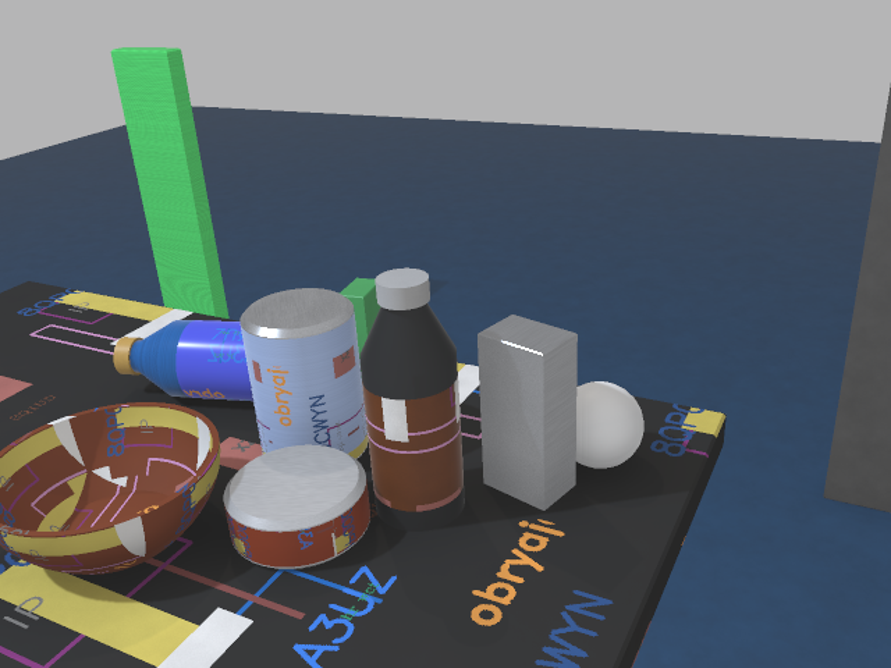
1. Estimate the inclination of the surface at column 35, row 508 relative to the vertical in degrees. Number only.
40
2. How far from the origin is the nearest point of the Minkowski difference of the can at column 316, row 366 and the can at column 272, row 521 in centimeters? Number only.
0.7
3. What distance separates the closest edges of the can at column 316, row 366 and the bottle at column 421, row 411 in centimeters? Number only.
3.6
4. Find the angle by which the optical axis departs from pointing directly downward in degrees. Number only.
65
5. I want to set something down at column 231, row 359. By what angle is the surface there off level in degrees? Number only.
60
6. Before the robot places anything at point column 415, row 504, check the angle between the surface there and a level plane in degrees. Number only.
90
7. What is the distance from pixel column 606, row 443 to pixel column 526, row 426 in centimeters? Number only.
5.9
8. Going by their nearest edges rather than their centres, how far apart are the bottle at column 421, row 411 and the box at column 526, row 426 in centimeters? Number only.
1.6
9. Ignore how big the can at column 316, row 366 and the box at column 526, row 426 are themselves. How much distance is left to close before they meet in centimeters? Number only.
9.0
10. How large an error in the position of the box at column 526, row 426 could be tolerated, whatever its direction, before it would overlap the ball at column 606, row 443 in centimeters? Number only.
0.5
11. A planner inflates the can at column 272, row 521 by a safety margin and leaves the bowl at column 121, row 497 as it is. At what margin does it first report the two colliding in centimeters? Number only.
0.7
